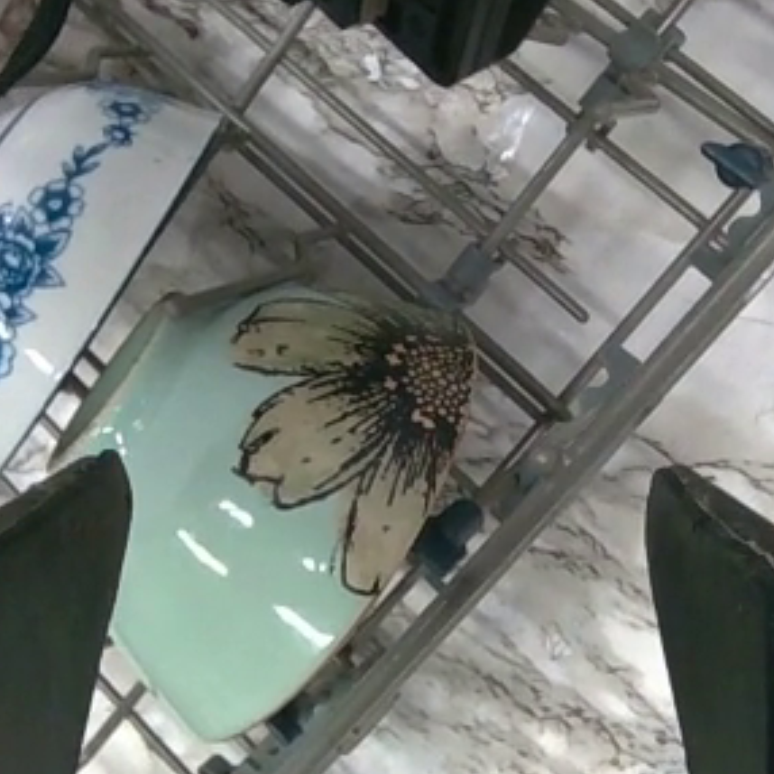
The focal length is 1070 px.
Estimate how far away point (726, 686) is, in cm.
10.9
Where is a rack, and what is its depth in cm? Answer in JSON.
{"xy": [759, 228], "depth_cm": 15.7}
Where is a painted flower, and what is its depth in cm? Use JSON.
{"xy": [374, 410], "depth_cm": 22.4}
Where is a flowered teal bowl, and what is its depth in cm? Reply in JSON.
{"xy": [285, 423], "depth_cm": 22.0}
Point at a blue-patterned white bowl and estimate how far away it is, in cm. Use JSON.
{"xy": [55, 193], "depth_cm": 24.1}
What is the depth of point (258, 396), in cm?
22.3
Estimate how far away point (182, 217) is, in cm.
37.1
